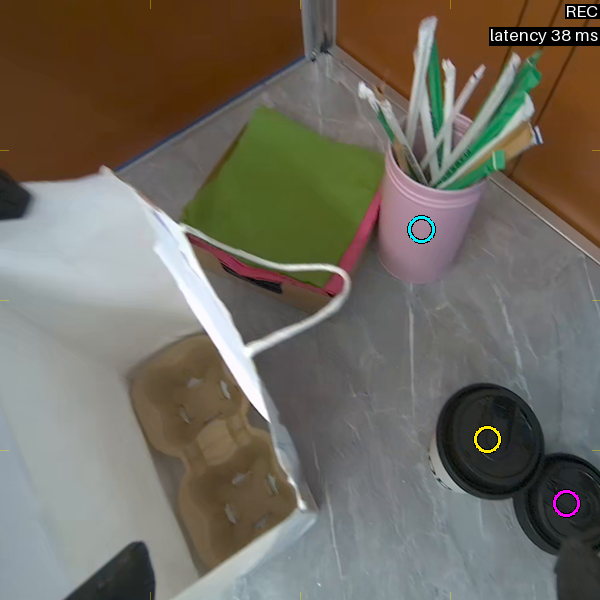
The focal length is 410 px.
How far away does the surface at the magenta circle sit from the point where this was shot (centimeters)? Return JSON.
{"estimate_cm": 38.6}
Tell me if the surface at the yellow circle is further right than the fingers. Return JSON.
{"estimate": true}
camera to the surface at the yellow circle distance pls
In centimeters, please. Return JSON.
{"estimate_cm": 32.7}
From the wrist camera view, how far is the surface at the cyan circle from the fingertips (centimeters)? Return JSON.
{"estimate_cm": 37.6}
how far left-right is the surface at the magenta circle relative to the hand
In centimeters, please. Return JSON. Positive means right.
{"right_cm": 20.5}
